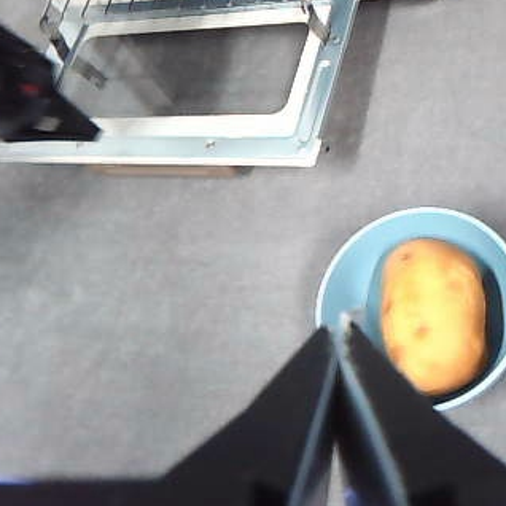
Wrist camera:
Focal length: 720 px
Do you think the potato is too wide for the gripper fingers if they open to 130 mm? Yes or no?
No.
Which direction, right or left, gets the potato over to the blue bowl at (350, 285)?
Left.
